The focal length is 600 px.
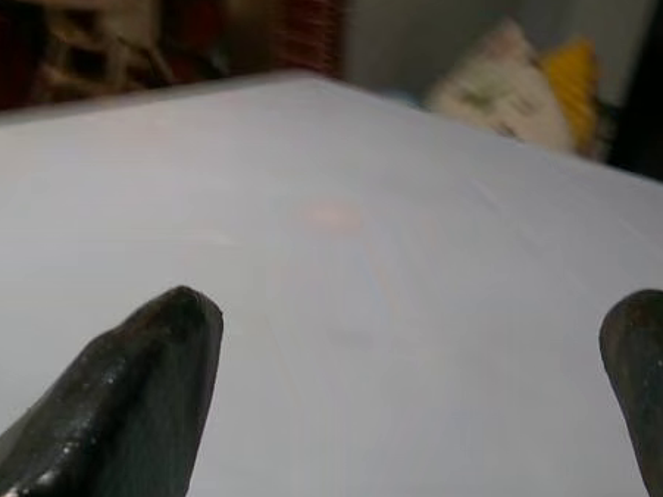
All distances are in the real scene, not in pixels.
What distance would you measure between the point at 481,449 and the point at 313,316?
135 mm

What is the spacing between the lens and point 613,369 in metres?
0.097

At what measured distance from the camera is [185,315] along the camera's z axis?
8.9 centimetres

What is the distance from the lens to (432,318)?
37.9 centimetres

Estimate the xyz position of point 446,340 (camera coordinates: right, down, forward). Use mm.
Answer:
(70, 57, 358)

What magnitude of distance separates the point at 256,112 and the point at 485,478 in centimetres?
69.5

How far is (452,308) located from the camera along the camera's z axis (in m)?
0.392

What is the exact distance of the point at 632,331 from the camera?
0.090 metres

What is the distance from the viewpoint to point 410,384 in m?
0.319

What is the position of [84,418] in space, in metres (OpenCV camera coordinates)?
(-0.026, 0.018, 0.063)

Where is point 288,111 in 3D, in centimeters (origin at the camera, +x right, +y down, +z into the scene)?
(-6.1, -19.7, 87.7)

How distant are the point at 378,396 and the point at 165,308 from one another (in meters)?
0.237

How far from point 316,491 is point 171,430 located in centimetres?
19.1

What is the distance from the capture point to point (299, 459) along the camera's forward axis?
266 millimetres

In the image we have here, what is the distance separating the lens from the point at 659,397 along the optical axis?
0.266 feet

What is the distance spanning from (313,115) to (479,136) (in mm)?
243

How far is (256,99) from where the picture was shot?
0.902 metres
